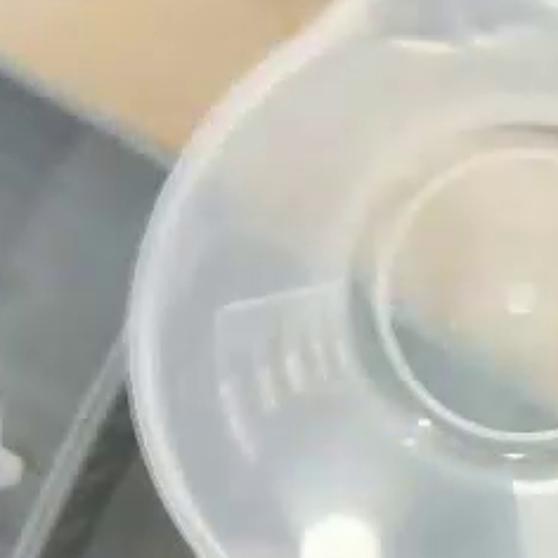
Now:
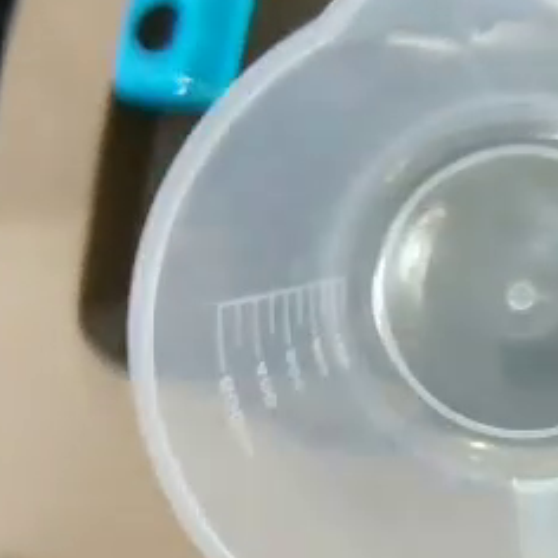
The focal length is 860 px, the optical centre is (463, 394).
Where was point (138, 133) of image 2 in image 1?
out of view
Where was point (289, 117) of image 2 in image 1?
moved
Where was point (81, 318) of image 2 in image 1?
out of view
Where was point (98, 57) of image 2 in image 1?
out of view
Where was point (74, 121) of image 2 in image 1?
out of view
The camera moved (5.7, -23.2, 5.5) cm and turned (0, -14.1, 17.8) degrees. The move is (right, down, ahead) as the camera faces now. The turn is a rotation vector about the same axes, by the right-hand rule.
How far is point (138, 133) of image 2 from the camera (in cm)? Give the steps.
Same point in image 1: out of view, so can't triangulate
Estimated depth: about 40.8 cm
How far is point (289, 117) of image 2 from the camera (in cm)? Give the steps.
Same point in image 1: it moved, so can't triangulate
Estimated depth: about 12.0 cm
